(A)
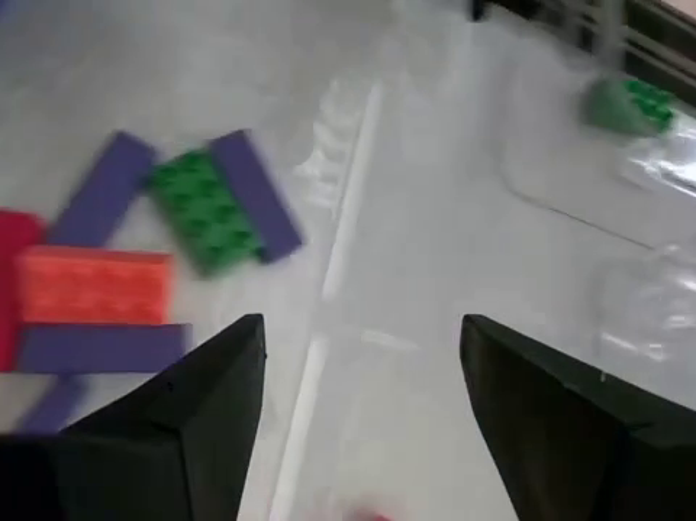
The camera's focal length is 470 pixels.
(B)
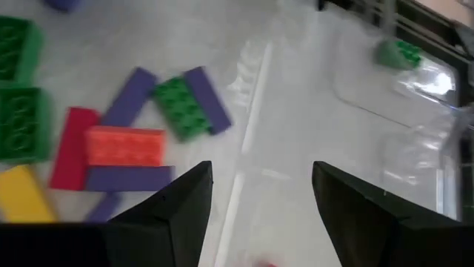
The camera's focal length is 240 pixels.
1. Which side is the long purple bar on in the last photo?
left
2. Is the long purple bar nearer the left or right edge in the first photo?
left
